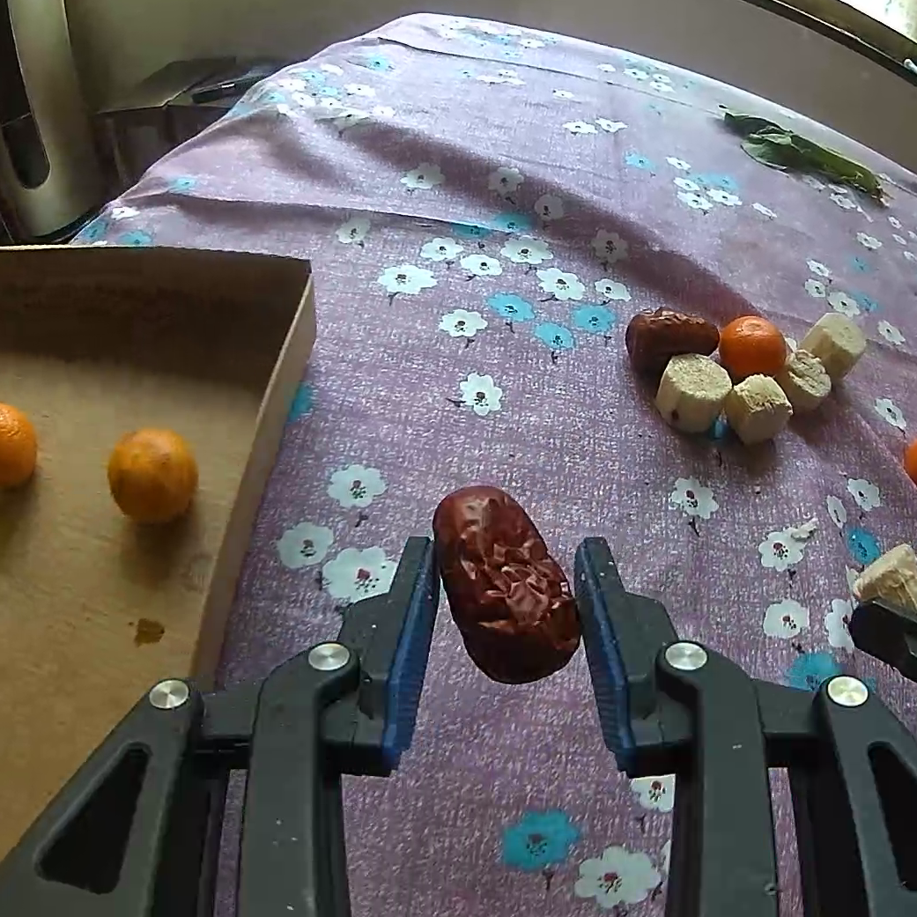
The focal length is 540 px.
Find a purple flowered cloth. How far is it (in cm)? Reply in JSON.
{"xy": [487, 193], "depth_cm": 31.3}
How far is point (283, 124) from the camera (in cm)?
32.9
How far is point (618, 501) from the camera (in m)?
0.21
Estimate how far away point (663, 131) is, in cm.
43.5
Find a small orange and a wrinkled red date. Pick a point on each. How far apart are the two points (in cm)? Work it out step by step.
Small orange: at (149, 463), depth ≈ 14.8 cm
Wrinkled red date: at (511, 602), depth ≈ 10.2 cm
Offset across the image ≈ 11.9 cm
Depth offset = 14.8 − 10.2 = 4.6 cm
Distance = √(offset across the image² + depth offset²) = √(11.9² + 4.6²) = 12.8 cm
